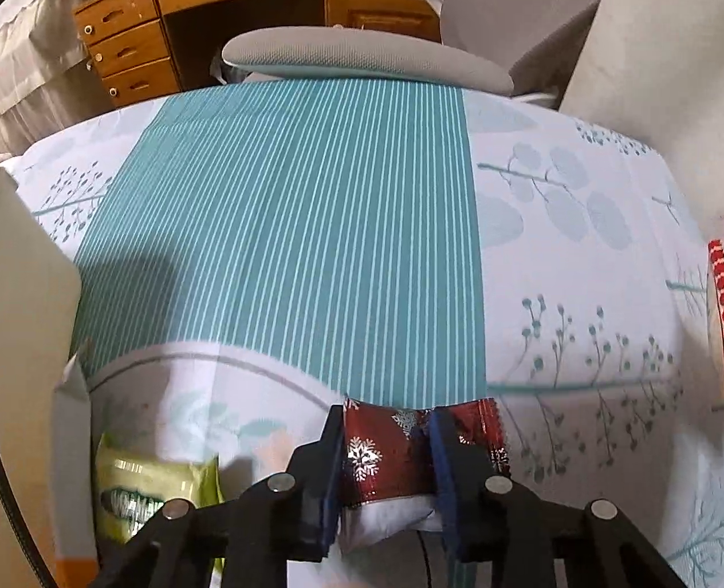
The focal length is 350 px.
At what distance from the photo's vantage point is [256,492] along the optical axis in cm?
7.0

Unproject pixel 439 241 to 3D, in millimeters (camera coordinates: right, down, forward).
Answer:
(36, -25, 163)

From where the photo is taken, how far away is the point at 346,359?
0.138m

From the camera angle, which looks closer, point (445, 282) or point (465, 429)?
point (465, 429)

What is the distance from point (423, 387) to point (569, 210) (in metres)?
0.137

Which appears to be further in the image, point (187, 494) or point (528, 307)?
point (528, 307)

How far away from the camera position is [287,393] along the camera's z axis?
0.132m

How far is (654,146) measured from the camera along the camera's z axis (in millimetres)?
222

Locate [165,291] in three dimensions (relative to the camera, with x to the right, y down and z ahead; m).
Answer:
(-0.094, -0.003, 0.150)

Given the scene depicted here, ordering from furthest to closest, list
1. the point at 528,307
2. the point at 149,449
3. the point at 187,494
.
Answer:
the point at 528,307 > the point at 149,449 > the point at 187,494

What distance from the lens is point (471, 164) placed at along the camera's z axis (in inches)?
7.40

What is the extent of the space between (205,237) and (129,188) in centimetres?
8.2

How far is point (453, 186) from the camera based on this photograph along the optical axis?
0.179 metres

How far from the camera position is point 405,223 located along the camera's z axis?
6.58 inches

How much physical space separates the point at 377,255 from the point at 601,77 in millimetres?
275

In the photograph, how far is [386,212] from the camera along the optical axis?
170 mm

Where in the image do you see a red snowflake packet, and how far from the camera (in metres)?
[380,456], 0.096 metres

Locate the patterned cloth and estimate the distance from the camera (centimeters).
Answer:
(294, 239), 16.3 centimeters

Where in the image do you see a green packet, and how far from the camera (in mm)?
(152, 490), 97 mm
